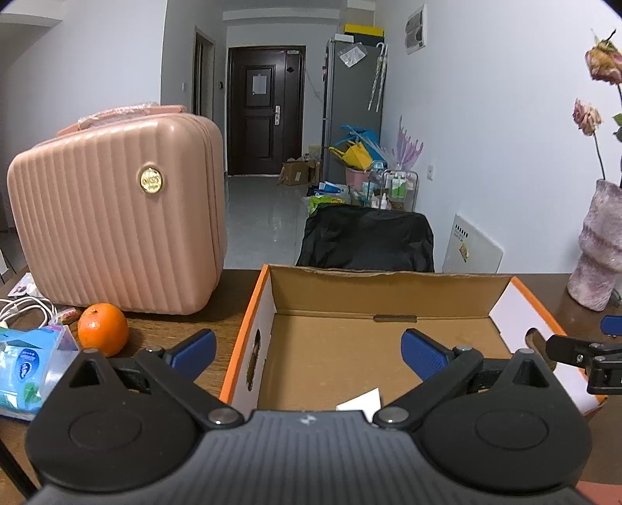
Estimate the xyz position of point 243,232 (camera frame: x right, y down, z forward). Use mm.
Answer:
(-589, -243, 2531)

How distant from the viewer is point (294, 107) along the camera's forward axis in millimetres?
3997

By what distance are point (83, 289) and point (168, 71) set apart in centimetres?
255.1

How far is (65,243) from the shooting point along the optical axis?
0.260 m

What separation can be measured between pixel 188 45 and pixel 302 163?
224.0 cm

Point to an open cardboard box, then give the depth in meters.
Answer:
(373, 287), 0.335 meters

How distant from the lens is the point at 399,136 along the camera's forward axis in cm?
207.1

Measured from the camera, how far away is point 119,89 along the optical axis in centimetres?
181.0

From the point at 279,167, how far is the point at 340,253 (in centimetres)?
368.5

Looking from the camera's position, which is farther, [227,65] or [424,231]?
[227,65]

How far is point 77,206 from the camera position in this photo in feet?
0.794

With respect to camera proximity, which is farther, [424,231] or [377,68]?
[377,68]

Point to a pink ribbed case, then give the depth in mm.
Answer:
(116, 237), 265 mm

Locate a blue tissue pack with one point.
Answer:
(27, 368)

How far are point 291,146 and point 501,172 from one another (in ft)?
12.437

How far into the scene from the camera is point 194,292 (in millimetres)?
307

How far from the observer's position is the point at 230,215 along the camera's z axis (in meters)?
2.897

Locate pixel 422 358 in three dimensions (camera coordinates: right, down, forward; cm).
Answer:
(5.0, 4.3, 11.6)

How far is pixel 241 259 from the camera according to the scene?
211.6 cm

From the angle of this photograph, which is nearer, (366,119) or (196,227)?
(196,227)
